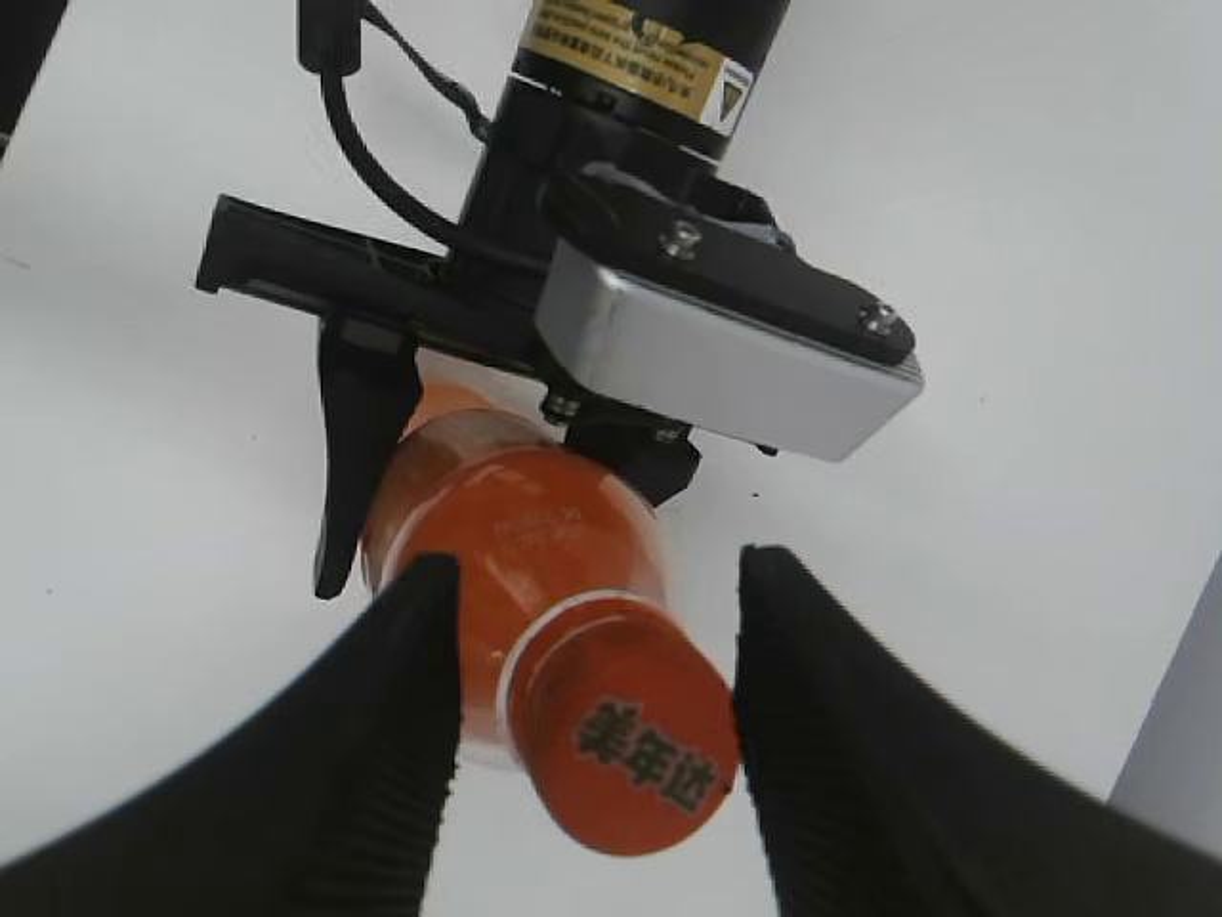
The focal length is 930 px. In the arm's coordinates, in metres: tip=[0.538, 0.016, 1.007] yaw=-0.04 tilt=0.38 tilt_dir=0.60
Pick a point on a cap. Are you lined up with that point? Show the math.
Cap: pixel (642, 755)
Where the gripper would land: (578, 587)
Gap right in the picture ≈ 0.003 m
Gap up in the picture ≈ -0.017 m
Picture right, in the arm's axes = (cos(yaw), sin(yaw)) = (cos(-0.04), sin(-0.04)) = (0.999, -0.040)
Picture up, in the arm's axes = (-sin(yaw), cos(yaw)) = (0.040, 0.999)
Move = gap right · picture right + gap up · picture up = 0.003 · (0.999, -0.040) + (-0.017) · (0.040, 0.999) = (0.002, -0.017) m
Goal = tip + move = (0.538, 0.016) + (0.002, -0.017) = (0.540, -0.001) m
Distance to move = √(0.002² + (-0.017)²) = 0.017 m
Lined up (within 0.02 m)? 0.017 < 0.02, so yes
